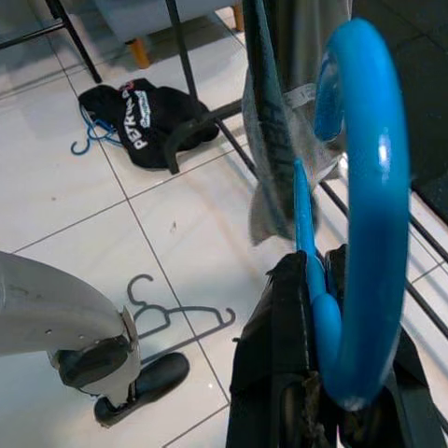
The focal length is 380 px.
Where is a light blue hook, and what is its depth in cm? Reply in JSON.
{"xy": [358, 97], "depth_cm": 5.2}
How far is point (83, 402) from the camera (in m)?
0.732
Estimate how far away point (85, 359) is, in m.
0.427
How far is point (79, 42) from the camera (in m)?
1.077
